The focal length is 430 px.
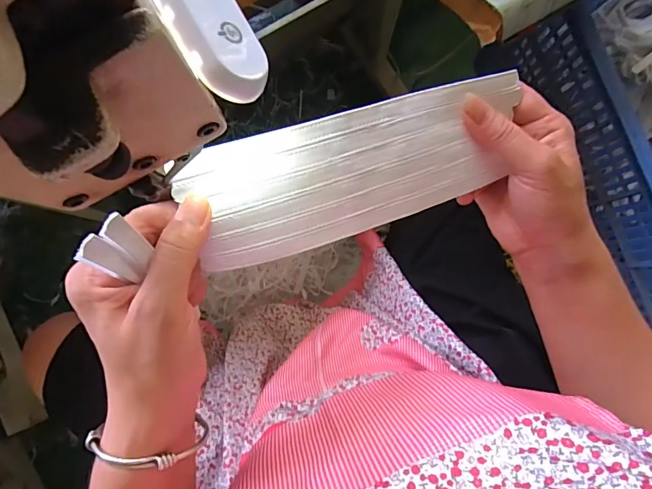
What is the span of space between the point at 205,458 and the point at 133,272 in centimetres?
33.0

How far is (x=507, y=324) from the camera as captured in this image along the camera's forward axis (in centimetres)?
47.5

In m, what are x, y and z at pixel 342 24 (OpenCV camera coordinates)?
(0.040, -0.539, 1.042)

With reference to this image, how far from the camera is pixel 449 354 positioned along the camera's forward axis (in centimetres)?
47.2

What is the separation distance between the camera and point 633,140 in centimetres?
50.6

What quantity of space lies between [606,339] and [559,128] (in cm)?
15.8

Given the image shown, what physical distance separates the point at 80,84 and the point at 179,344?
153 millimetres

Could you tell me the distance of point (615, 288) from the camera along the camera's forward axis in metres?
0.31

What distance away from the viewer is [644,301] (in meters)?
0.60

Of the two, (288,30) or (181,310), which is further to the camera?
(288,30)

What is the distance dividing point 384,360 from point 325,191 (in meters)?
0.27

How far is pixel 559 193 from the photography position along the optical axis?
0.28 metres

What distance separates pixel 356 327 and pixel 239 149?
33.1cm

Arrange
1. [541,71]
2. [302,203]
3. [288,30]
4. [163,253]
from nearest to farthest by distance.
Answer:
[163,253], [302,203], [541,71], [288,30]

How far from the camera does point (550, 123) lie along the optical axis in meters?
0.30

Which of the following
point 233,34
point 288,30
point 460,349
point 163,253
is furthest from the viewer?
point 288,30

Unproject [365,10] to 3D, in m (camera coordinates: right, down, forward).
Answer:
(0.095, -0.560, 1.018)

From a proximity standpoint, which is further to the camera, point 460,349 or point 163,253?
point 460,349

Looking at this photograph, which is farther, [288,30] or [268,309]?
[288,30]

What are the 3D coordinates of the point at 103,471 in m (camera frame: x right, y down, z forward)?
(-0.131, 0.133, 0.250)

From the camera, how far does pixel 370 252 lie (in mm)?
605

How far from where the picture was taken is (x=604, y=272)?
30.2cm

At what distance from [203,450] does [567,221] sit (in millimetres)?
430
